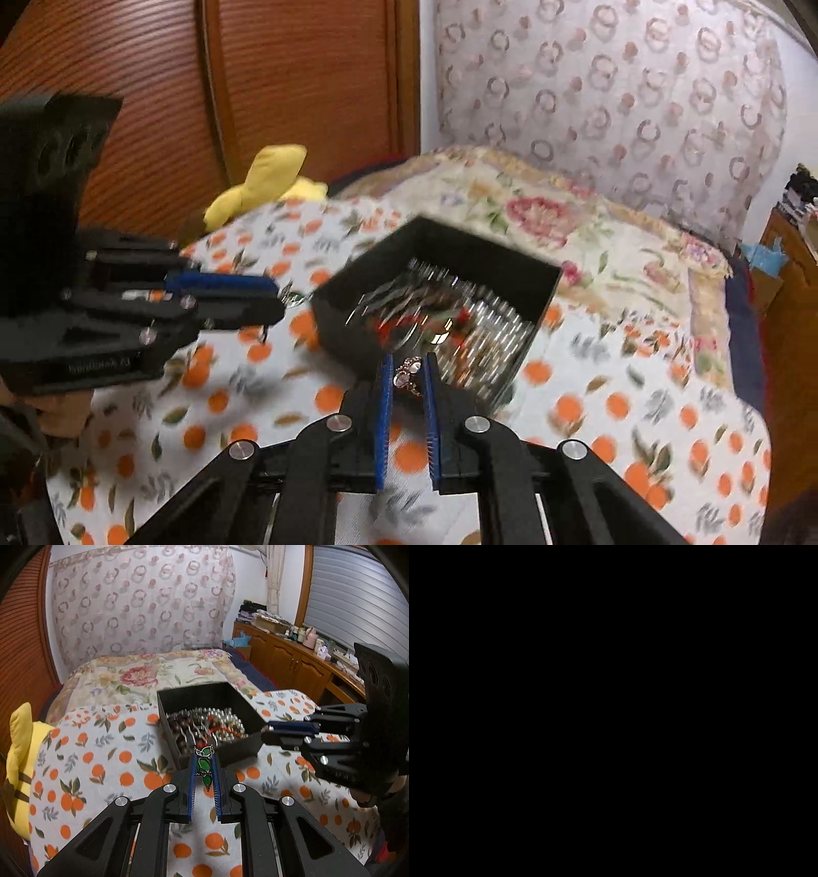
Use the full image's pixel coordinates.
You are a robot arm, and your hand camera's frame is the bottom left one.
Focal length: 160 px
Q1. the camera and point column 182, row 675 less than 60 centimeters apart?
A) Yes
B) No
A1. B

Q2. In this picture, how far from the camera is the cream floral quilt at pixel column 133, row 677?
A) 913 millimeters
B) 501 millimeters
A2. A

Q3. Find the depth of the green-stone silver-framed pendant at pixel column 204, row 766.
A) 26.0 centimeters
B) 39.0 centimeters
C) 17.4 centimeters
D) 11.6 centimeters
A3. D

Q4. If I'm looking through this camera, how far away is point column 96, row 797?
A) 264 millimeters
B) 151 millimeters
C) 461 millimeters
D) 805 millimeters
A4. B

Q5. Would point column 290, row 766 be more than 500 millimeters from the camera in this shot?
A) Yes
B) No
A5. B

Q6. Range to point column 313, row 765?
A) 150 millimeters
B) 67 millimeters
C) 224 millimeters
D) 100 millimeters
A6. D

